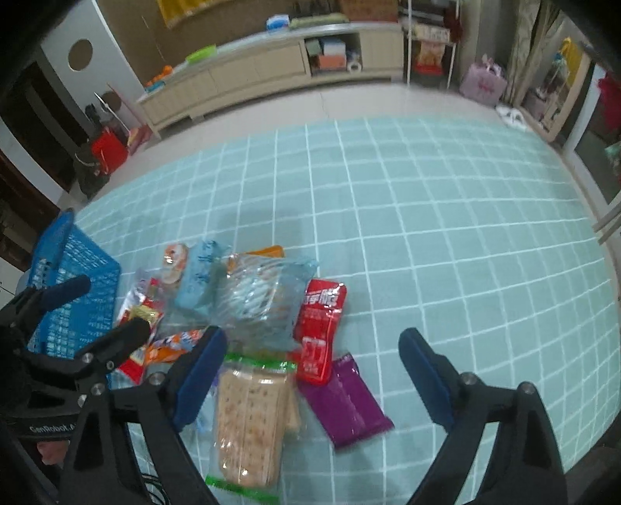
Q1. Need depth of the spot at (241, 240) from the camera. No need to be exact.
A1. I'd say 10 inches.

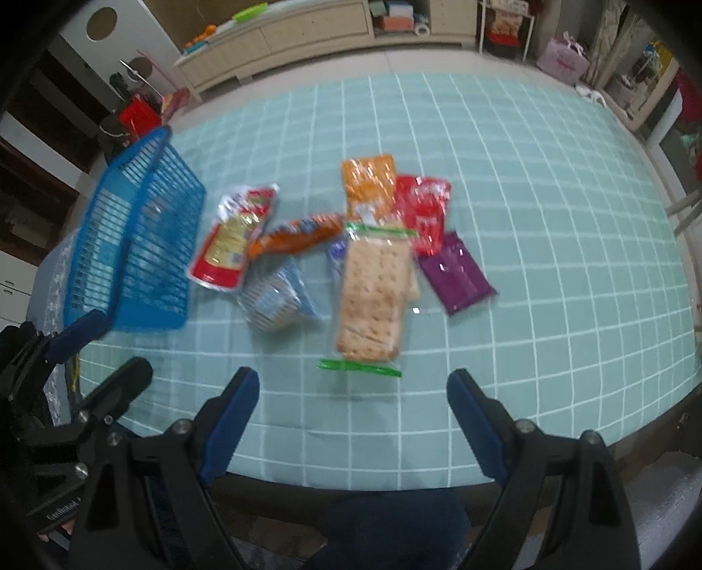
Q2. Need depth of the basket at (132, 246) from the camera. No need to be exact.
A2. I'd say 7 inches.

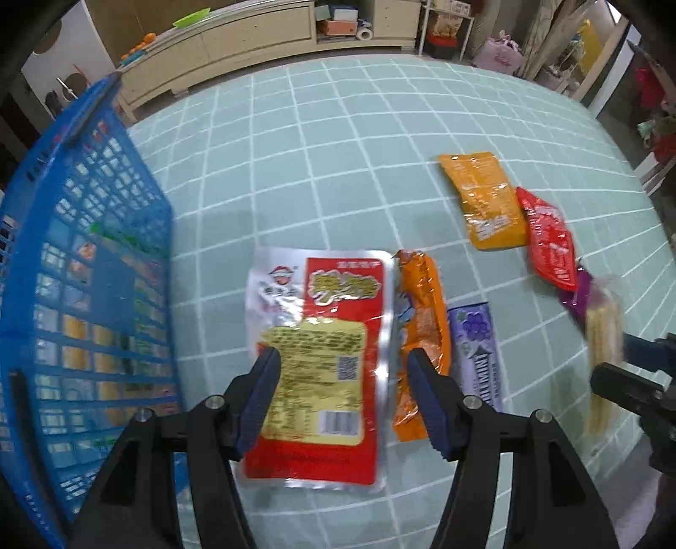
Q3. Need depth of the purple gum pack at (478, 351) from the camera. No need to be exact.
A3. I'd say 5 inches.

